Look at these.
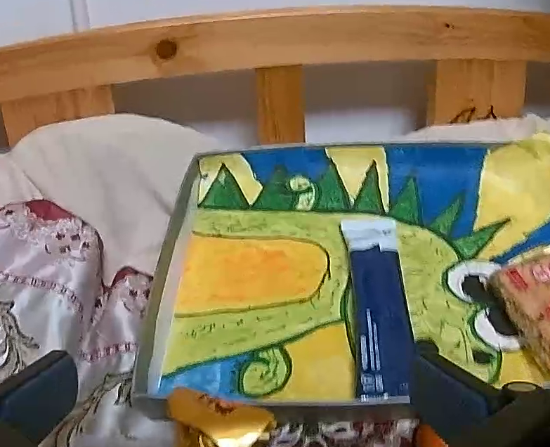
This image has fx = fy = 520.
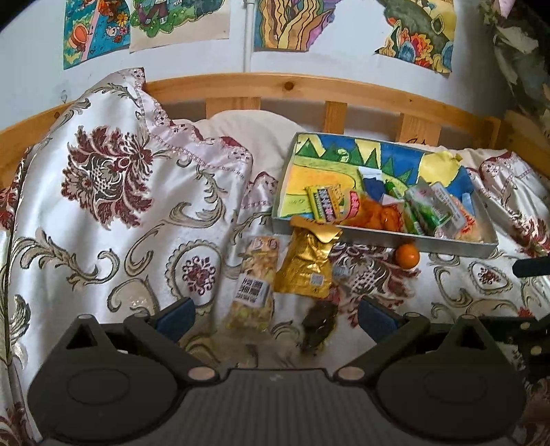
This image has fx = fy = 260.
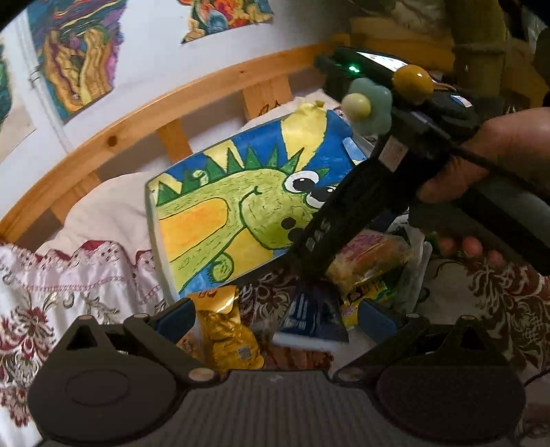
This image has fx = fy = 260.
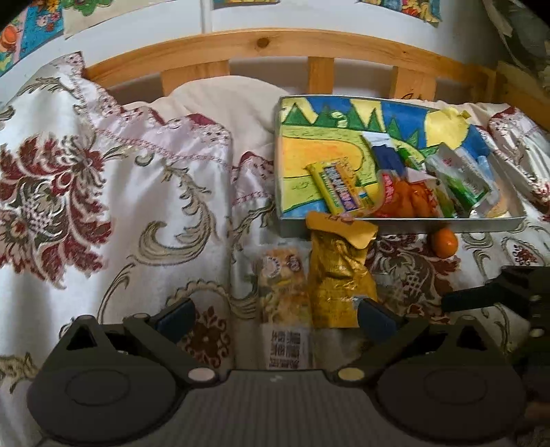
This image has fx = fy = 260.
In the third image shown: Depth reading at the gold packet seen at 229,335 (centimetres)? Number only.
24.8
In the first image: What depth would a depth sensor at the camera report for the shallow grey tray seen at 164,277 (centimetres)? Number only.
38.0
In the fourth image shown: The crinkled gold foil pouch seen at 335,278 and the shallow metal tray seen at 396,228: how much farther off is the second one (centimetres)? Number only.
5.0
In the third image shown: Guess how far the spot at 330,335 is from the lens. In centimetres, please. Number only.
14.5
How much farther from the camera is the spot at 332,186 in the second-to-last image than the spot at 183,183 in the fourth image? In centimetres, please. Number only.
12.9
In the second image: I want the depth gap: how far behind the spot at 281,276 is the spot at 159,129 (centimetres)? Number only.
12.0
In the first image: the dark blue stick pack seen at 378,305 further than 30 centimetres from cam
Yes.
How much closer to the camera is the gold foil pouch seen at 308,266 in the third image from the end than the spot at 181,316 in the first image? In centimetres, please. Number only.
10.3
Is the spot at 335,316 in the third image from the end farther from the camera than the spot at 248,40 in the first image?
No.
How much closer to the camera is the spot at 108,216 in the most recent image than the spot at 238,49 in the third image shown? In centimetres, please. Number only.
24.5
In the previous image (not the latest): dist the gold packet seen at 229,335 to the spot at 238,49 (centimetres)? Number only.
57.2
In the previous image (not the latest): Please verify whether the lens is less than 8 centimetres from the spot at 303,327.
No.
